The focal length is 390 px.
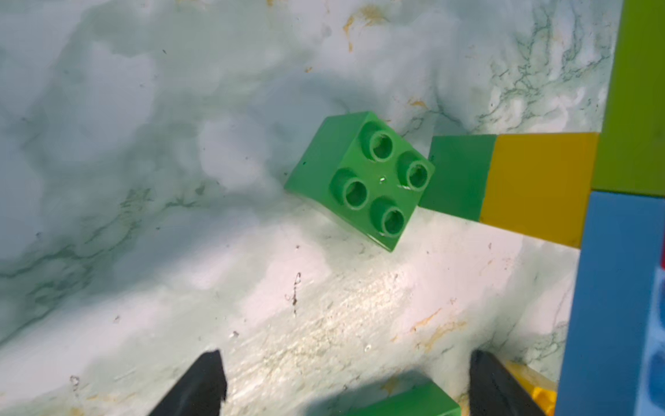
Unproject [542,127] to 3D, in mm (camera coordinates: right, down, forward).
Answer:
(112, -41, 202)

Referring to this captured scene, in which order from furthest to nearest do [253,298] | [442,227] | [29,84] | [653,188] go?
[442,227]
[253,298]
[29,84]
[653,188]

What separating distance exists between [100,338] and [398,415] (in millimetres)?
118

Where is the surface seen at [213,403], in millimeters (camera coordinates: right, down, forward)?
(-28, 42, 98)

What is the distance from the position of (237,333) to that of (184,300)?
0.078 feet

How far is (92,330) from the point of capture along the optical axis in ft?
0.436

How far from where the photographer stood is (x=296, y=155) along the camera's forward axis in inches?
5.95

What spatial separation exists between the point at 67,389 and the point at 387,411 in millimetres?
118

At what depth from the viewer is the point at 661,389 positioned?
8.8 cm

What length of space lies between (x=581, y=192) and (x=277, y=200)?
10.0 cm

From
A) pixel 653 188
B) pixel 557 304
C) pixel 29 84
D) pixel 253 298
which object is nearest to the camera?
pixel 653 188

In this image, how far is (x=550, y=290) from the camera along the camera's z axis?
21.8cm

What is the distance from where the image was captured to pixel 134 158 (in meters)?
0.129

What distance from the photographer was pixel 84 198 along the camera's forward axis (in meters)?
0.125

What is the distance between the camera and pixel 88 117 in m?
0.122

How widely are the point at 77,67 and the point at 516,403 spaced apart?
144 mm

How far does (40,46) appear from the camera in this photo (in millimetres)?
114

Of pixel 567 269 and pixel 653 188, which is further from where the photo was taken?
pixel 567 269

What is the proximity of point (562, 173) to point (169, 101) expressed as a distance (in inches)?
4.97

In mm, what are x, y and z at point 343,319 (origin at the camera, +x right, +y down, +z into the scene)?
(5, 42, 169)

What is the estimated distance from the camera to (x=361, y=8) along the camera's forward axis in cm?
15.3

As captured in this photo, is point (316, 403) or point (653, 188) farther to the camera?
point (316, 403)
